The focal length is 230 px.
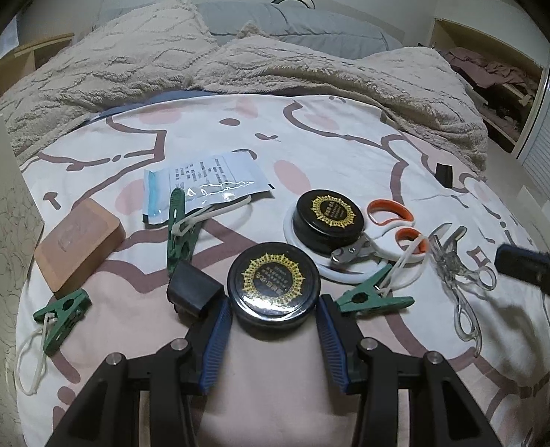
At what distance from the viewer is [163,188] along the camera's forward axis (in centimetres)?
16.4

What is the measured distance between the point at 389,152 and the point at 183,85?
1.172 feet

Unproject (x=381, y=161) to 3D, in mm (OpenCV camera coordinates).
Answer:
(126, -76, 244)

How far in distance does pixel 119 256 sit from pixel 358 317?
158 mm

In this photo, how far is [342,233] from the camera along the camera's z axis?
138 millimetres

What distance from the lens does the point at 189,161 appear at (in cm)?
19.6

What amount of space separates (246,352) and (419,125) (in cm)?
45.0

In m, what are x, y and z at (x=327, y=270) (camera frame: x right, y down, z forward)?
(0.032, 0.028, 0.133)

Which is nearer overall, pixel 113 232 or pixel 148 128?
pixel 113 232

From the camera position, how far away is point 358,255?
13.9 centimetres

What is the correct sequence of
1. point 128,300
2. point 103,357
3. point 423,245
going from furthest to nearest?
point 423,245
point 128,300
point 103,357

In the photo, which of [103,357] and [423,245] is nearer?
[103,357]

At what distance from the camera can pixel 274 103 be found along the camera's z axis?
0.978 feet

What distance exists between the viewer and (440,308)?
12.2 cm

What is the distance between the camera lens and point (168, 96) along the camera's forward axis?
0.309m

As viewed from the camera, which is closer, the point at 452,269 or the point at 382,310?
the point at 382,310

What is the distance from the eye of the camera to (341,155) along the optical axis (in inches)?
9.31

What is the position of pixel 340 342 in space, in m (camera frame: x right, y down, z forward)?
(0.025, 0.044, 0.075)

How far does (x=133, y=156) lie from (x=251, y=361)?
230 millimetres

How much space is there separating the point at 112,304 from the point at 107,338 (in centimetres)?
2.2

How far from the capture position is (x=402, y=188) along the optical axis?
210 mm

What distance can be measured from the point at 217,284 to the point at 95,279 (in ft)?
0.299

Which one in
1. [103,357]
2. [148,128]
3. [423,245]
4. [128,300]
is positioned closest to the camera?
[103,357]
